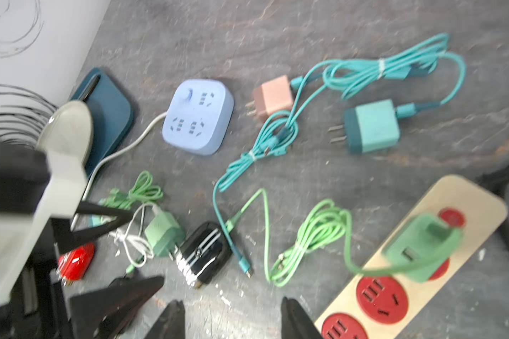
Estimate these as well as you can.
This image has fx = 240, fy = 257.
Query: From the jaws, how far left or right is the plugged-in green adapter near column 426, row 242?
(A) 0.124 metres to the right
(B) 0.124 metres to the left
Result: (A)
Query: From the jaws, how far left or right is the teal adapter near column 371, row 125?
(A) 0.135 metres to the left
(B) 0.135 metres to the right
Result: (B)
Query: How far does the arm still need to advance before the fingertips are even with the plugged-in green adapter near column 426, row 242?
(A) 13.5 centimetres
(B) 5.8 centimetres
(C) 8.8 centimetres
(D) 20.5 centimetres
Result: (B)
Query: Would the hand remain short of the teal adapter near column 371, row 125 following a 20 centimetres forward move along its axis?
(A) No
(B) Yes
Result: (A)
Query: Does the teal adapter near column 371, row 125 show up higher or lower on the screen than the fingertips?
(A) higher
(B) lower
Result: (A)
